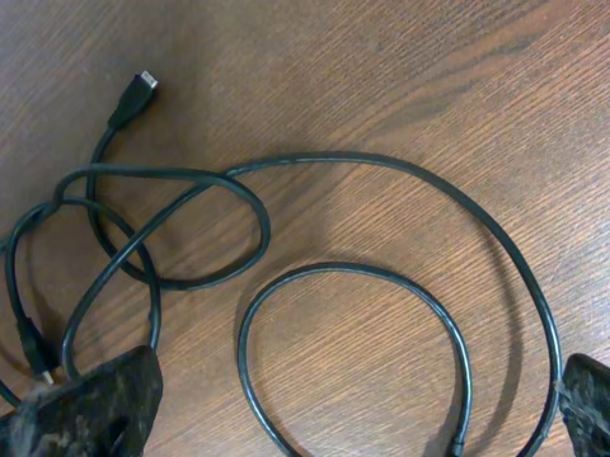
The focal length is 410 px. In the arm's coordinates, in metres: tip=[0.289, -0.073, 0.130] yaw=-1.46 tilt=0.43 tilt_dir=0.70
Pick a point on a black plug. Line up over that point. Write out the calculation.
Black plug: pixel (136, 95)
Going straight down, the gripper lands at: (426, 270)
Error right in the image ≈ -0.182 m
Error up in the image ≈ 0.104 m
Image right, in the arm's axes = (cos(yaw), sin(yaw)) = (cos(-1.46), sin(-1.46)) = (0.111, -0.994)
Image up, in the arm's axes = (-sin(yaw), cos(yaw)) = (0.994, 0.111)
Move = error right × image right + error up × image up = -0.182 × (0.111, -0.994) + 0.104 × (0.994, 0.111) = (0.083, 0.192) m
Goal = tip + move = (0.289, -0.073) + (0.083, 0.192) = (0.372, 0.119) m
Length of the move = √(0.083² + 0.192²) = 0.209 m
Lined up to begin with (within 0.02 m)? 0.209 ≥ 0.02, so no
